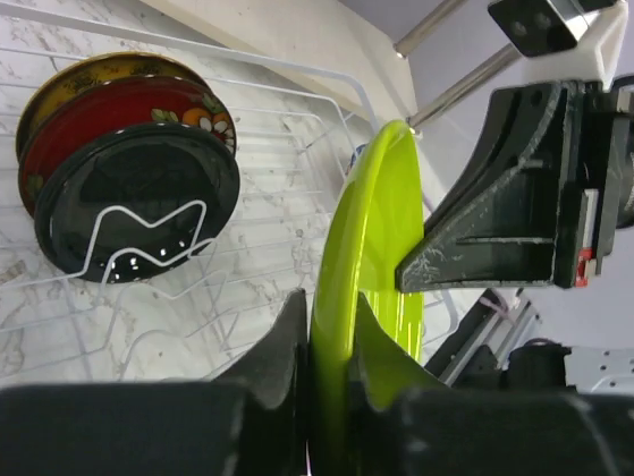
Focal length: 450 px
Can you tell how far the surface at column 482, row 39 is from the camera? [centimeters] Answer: approximately 69.8 cm
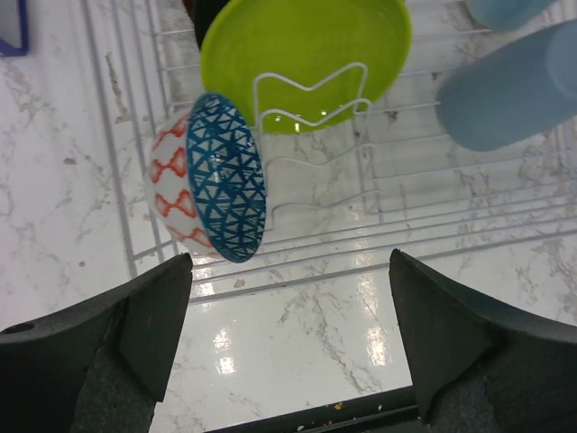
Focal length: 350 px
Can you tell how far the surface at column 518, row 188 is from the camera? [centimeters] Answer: approximately 35.2 cm
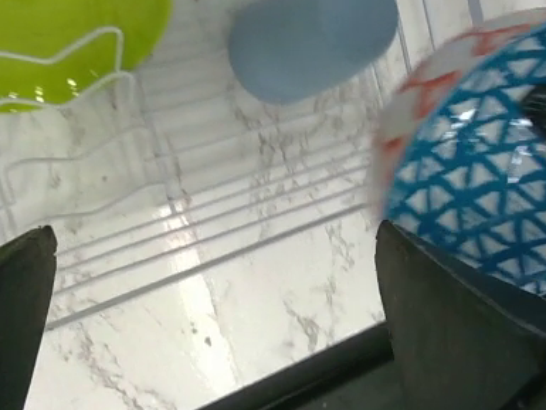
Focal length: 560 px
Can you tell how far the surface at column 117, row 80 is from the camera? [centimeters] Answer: approximately 37.6 cm
